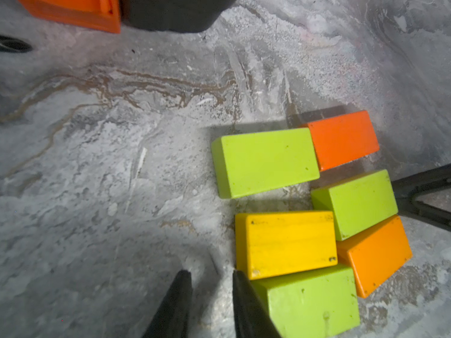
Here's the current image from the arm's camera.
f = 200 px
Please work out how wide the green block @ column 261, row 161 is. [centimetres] 2.8 cm
